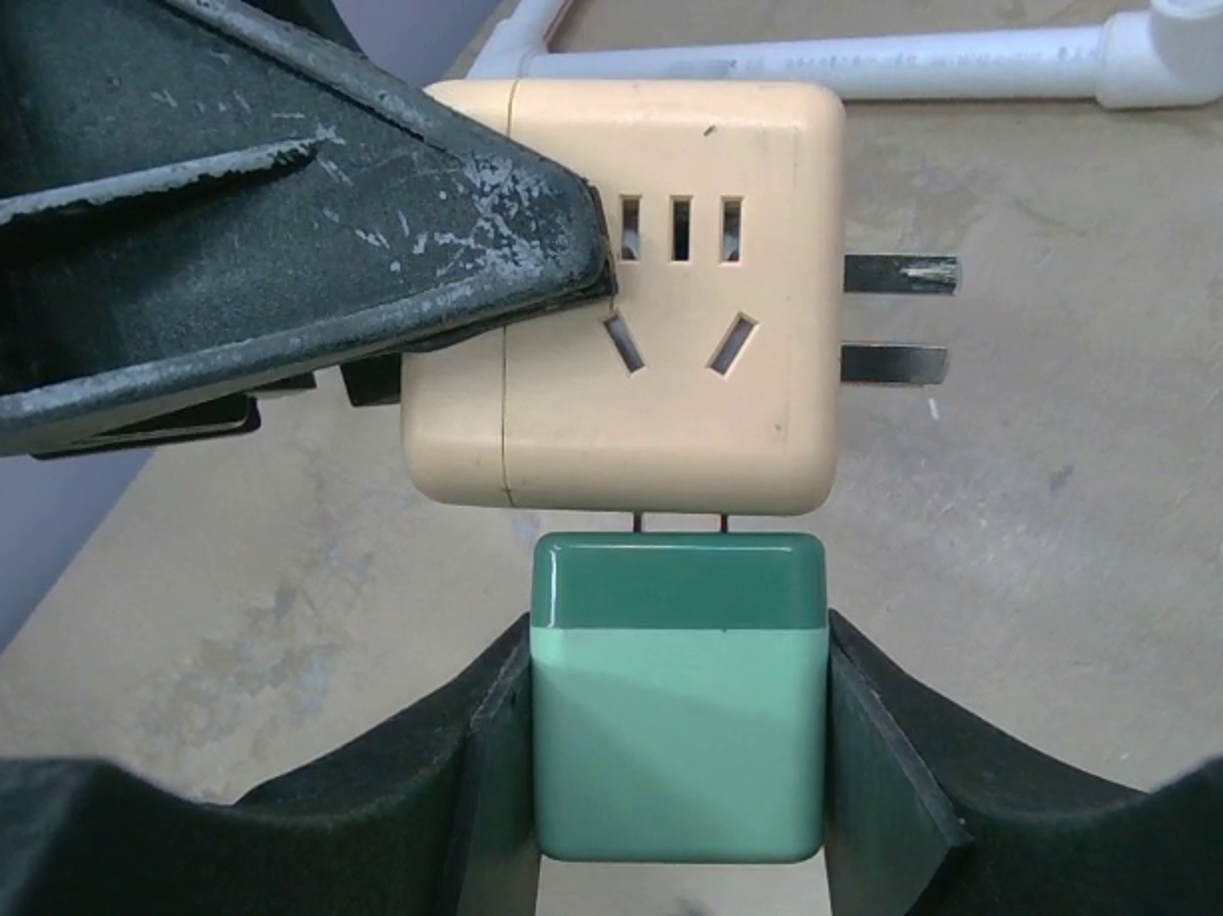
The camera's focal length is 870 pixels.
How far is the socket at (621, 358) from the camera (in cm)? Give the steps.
Real span ≈ 5.8 cm
Opposite edges: (617, 510), (629, 82)
Span in the image = sqrt((629 - 617)^2 + (510 - 82)^2) = 428 px
Depth = focal length * real span / span in the image = 870 * 5.8 / 428 = 11.8 cm
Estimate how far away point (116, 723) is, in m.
0.436
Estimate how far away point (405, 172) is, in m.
0.096
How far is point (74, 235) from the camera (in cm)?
10.0
